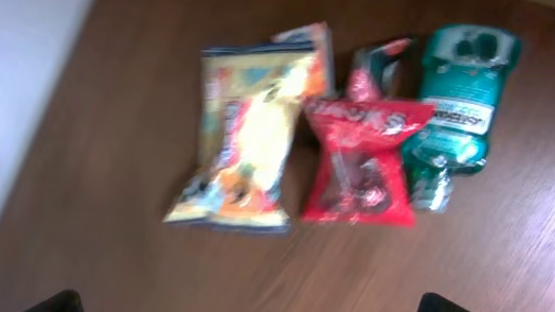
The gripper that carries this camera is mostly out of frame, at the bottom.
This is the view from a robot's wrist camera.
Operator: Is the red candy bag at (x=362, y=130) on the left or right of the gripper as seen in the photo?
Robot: right
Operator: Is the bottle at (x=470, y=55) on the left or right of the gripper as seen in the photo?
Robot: right
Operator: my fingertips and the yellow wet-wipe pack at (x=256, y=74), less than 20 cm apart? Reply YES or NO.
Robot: NO
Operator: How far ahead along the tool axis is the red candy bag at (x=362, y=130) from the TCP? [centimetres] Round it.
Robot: about 25 cm
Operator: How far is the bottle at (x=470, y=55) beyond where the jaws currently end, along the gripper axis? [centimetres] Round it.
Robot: about 27 cm
